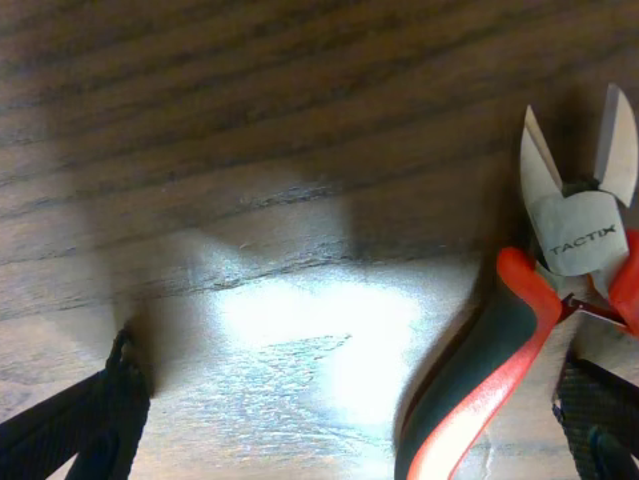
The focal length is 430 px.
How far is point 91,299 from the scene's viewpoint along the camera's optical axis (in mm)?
89

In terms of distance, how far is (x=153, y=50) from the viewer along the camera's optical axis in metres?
0.07

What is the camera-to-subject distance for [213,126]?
2.78 inches

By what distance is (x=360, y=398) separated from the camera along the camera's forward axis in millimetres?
98

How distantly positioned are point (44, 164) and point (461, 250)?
0.243ft

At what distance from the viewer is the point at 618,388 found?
76 mm

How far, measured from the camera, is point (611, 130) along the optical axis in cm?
5.9

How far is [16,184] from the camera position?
78 mm

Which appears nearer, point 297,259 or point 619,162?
point 619,162

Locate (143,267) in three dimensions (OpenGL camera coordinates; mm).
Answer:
(-33, -5, -85)

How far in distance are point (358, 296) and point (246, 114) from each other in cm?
4.0

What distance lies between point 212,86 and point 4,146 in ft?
0.12

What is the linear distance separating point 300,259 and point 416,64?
0.04 metres

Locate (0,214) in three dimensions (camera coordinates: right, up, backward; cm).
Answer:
(-5.7, 0.5, -8.1)

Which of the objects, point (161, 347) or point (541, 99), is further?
point (161, 347)

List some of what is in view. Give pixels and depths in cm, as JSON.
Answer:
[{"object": "cutters", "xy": [581, 267], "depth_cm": 6.7}]

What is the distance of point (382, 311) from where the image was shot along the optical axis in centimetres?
8.6
